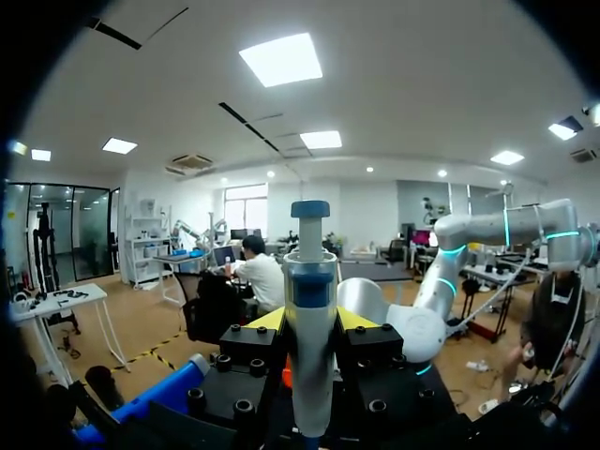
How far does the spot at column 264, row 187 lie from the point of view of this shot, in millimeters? 5683 millimeters.
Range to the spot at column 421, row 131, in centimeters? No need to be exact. 233 centimeters.
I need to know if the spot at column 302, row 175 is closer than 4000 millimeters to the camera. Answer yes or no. No.
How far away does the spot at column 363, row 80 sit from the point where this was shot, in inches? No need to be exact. 58 inches.
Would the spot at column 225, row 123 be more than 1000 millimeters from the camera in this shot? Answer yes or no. Yes.
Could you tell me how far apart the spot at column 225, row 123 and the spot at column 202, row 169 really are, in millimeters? 2409 millimeters.
